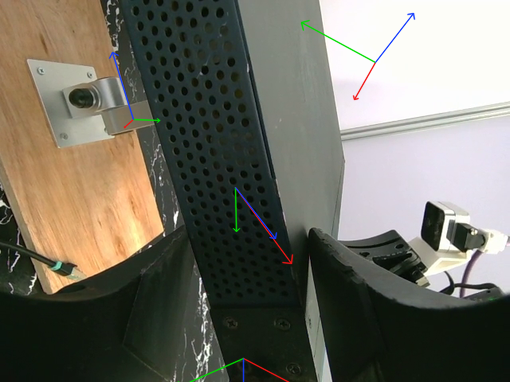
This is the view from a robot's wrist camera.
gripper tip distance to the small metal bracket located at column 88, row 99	316mm.
